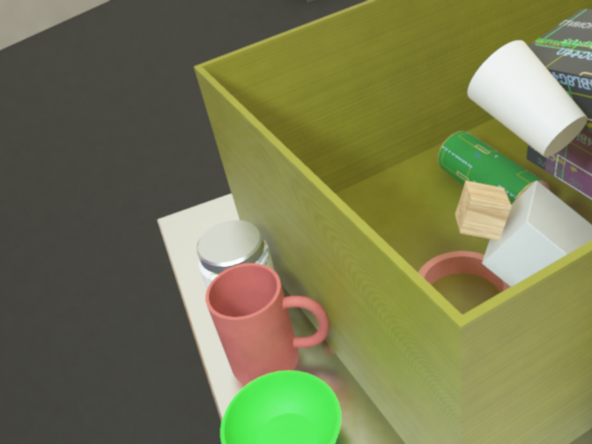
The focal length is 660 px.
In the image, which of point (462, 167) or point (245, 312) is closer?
point (245, 312)

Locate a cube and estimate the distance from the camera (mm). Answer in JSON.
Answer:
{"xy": [483, 210], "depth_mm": 547}

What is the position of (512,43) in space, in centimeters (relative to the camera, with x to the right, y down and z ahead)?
(19.2, -15.8, 57.6)

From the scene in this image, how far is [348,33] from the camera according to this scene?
69.2 cm

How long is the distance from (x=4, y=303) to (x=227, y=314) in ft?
4.966

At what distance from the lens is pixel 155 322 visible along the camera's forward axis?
1.754 m

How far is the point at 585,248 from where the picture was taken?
0.374 meters

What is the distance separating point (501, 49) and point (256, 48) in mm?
234

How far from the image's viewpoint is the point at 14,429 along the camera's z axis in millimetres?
1572

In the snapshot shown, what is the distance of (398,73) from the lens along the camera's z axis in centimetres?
75.1

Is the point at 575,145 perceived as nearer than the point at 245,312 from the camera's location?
No

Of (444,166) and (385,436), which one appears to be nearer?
(385,436)

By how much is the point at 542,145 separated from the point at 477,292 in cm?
16.3

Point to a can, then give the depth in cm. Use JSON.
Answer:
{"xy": [484, 166], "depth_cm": 71.6}

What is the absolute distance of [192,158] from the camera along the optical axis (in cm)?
232.7

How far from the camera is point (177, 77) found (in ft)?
9.241

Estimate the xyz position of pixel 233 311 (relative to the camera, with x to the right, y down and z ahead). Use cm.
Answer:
(-5.8, 8.4, 62.3)

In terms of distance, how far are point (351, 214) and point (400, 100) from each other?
1.243ft

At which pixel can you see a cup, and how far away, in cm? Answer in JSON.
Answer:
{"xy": [527, 99], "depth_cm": 56.0}

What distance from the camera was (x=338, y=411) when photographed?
538 mm
